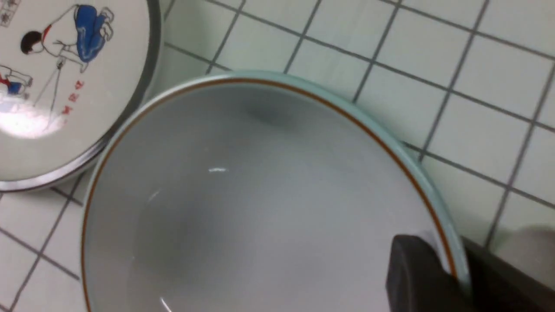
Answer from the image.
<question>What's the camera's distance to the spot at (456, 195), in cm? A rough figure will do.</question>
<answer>approx. 22 cm</answer>
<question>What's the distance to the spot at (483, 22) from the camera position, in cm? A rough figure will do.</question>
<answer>approx. 23 cm</answer>
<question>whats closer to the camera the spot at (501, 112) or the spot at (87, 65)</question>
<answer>the spot at (501, 112)</answer>
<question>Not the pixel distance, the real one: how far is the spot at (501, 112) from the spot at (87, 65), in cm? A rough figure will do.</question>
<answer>approx. 26 cm</answer>
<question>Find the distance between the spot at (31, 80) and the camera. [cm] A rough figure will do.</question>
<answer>approx. 27 cm</answer>
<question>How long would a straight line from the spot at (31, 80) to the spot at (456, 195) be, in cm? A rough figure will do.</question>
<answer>approx. 28 cm</answer>
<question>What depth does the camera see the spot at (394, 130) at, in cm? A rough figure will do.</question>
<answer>approx. 23 cm</answer>
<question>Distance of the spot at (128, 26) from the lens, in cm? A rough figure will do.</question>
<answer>approx. 26 cm</answer>
